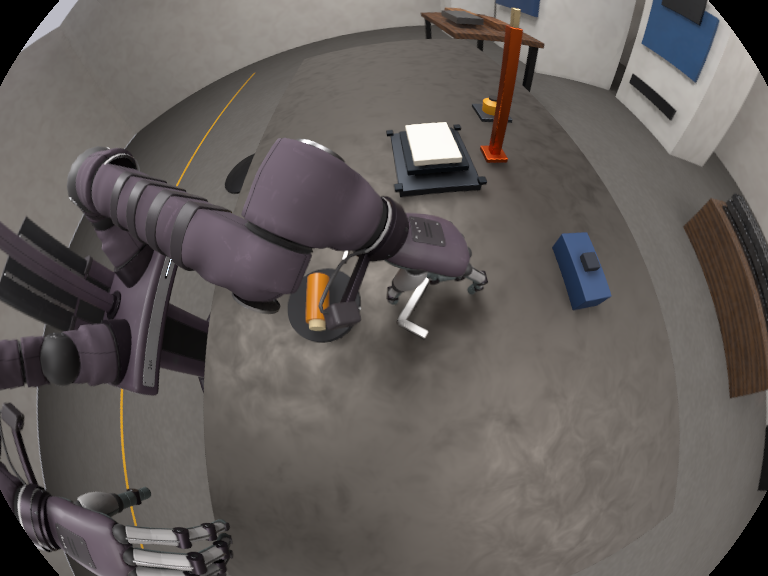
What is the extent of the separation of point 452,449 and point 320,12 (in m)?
7.055

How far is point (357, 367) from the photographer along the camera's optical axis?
364 mm

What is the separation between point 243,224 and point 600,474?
574 millimetres

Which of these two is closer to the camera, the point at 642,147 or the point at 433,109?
the point at 433,109

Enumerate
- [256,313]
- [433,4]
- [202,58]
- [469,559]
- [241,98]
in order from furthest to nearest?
[202,58]
[433,4]
[241,98]
[256,313]
[469,559]

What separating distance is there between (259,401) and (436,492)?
30.0 cm

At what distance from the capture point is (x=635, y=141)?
1638mm

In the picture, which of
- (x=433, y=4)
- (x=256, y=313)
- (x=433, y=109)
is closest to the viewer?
(x=256, y=313)

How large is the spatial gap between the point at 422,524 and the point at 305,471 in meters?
0.187

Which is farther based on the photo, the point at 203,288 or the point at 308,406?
the point at 203,288

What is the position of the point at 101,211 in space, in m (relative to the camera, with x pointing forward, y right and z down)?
(0.150, -0.299, -0.081)

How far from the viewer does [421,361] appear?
0.355 meters

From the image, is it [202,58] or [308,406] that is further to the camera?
[202,58]

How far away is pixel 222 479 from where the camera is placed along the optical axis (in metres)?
0.306

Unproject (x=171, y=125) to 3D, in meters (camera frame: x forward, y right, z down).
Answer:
(3.423, -4.456, -3.408)

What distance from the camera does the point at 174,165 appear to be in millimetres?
2438

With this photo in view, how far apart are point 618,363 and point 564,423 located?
0.145 meters

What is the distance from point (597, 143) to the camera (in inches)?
64.29

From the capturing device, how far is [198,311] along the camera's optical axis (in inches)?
57.08

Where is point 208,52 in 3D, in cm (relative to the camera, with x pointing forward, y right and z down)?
(342.5, -426.2, -571.9)

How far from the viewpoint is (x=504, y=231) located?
0.419 metres

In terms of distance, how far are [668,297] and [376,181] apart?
2069mm

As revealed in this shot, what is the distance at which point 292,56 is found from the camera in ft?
11.811
